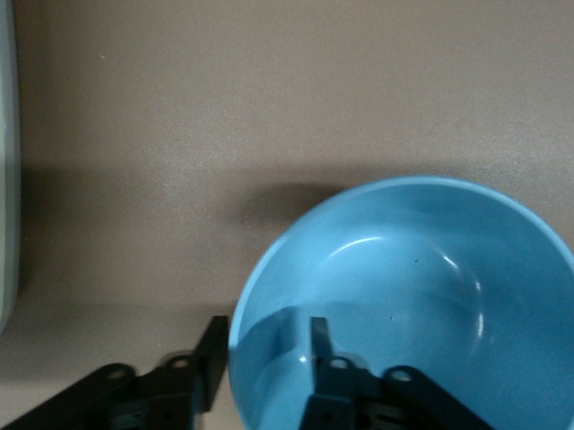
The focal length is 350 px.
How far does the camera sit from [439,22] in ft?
0.541

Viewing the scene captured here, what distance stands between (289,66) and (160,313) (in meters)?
0.139

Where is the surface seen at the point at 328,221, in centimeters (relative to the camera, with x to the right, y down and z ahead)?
(1.6, 0.1, 14.6)

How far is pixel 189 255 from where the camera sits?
17.5 cm

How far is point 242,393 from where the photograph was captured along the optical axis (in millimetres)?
129

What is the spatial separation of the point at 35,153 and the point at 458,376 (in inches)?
9.06

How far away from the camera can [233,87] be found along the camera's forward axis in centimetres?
16.6

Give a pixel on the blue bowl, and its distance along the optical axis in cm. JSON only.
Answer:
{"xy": [421, 296], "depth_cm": 17.3}

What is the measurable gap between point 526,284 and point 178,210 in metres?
0.161

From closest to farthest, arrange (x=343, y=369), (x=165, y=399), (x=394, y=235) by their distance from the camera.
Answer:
(x=165, y=399) → (x=343, y=369) → (x=394, y=235)

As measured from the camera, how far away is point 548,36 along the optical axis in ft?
0.547

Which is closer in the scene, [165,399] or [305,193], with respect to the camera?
[165,399]

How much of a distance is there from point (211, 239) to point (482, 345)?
14.0 centimetres

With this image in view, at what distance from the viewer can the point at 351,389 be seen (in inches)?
4.07

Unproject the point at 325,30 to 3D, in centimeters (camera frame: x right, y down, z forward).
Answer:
(1.7, -8.9, 16.4)

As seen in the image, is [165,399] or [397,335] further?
[397,335]

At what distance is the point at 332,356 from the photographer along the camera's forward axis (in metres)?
0.123

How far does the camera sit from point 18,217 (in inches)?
5.96
